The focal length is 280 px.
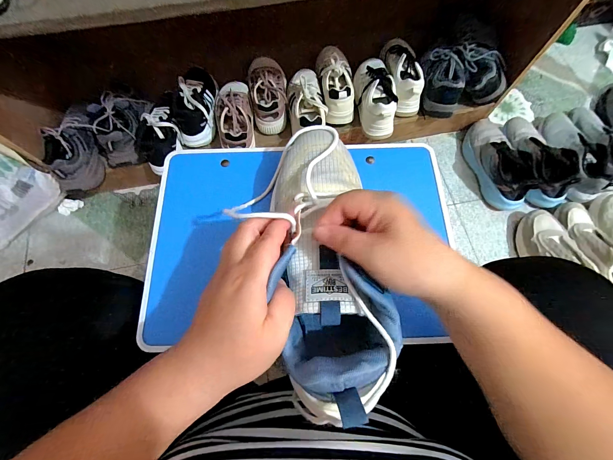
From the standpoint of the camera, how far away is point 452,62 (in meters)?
0.711

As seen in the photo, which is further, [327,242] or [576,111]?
[576,111]

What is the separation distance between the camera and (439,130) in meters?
0.883

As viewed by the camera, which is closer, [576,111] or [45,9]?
[45,9]

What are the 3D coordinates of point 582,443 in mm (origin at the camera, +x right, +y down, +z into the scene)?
(185, 143, 186)

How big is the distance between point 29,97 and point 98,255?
1.283 ft

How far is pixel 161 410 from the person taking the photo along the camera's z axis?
0.588 feet

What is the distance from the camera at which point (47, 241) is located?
774 mm

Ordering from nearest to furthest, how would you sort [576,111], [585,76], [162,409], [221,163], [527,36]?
[162,409] → [221,163] → [527,36] → [576,111] → [585,76]

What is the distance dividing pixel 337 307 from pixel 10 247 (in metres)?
0.979

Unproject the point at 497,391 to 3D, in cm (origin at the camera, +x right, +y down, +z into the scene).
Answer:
(14.7, 12.5, 21.3)

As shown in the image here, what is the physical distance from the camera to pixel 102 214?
31.12 inches

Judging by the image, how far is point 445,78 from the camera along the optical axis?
70.7 cm

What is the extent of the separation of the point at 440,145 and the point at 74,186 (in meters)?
1.027

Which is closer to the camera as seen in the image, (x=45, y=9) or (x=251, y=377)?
(x=251, y=377)

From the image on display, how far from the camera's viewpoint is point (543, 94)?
952 mm

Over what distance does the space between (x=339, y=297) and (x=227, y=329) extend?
0.293 feet

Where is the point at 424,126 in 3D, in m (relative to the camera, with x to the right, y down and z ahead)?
(0.366, -0.319, 0.855)

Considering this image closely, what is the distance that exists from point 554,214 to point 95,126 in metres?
1.205

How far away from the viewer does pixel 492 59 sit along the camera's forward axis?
0.706 meters

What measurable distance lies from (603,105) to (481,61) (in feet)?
1.874

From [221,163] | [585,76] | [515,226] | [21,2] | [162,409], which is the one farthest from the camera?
[585,76]

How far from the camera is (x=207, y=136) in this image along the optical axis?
0.735 meters
